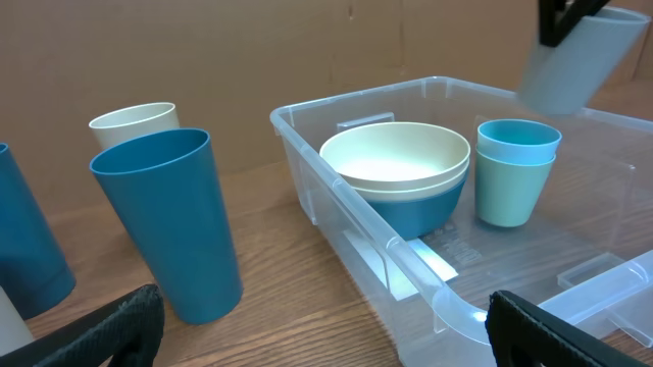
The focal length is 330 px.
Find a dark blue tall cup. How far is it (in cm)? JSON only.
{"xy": [155, 173], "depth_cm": 23.0}
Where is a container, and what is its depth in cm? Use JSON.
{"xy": [572, 260], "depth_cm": 32.8}
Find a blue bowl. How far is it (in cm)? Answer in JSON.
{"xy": [413, 217], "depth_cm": 34.0}
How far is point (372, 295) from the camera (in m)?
0.295
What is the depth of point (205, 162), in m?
0.258
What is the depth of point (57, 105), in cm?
47.3
